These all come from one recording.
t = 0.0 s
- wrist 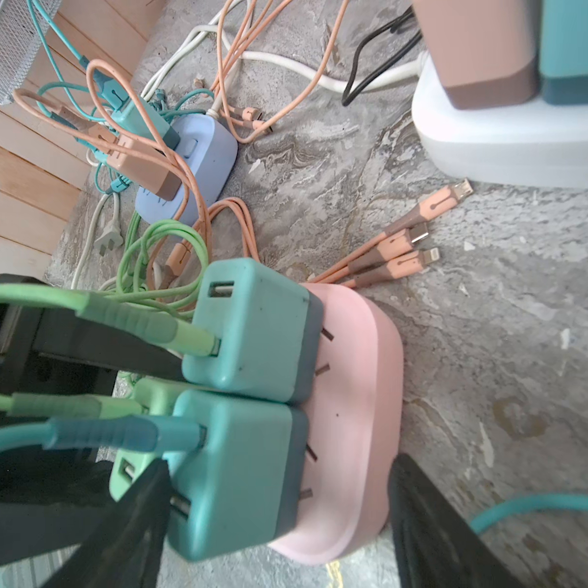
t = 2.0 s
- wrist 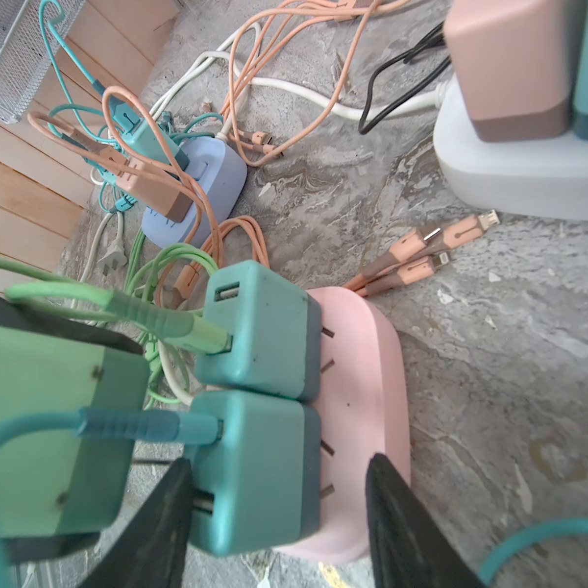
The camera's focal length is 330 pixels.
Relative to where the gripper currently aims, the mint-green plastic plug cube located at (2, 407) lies 2.3 inches to the left and 1.3 inches up.
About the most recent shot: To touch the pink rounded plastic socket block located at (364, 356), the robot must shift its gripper 1.4 inches to the right, 0.4 inches up and 1.5 inches forward.
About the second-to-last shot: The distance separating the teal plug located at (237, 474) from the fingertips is 0.3 inches.
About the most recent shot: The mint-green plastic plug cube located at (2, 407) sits 2.9 inches from the camera.
